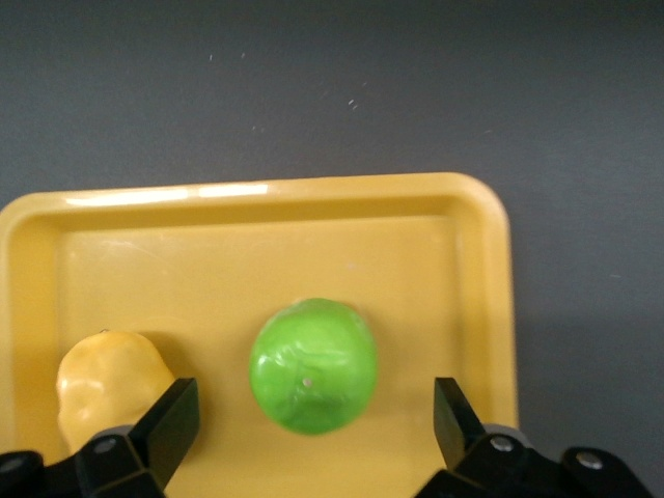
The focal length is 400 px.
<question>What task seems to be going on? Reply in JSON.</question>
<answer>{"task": "picking up or placing an object in a tray"}</answer>
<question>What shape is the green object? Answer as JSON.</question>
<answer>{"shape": "round"}</answer>
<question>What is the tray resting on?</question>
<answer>A plain dark grey surface</answer>
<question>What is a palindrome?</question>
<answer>A palindrome is a word or phrase that reads the same forwards and backwards.</answer>
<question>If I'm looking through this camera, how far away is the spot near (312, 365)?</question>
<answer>8.1 inches</answer>
